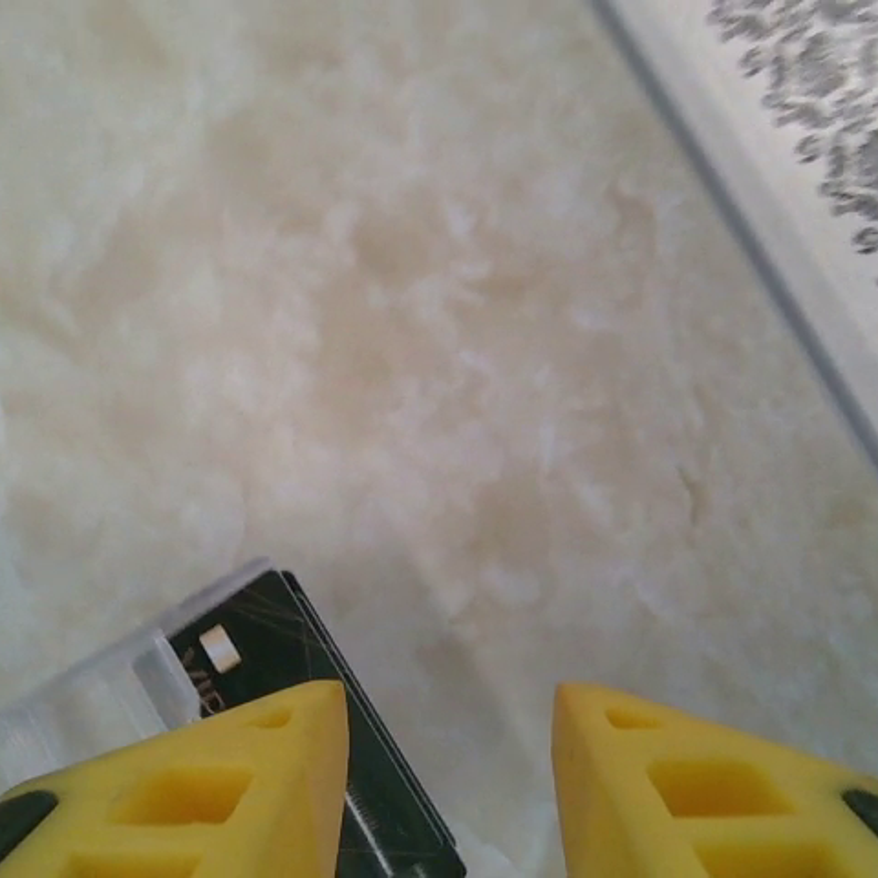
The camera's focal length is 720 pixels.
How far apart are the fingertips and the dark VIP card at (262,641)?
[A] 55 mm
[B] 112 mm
B
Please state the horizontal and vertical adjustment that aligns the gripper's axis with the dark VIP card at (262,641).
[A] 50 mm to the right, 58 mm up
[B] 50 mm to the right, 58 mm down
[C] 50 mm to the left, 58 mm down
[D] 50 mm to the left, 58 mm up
C
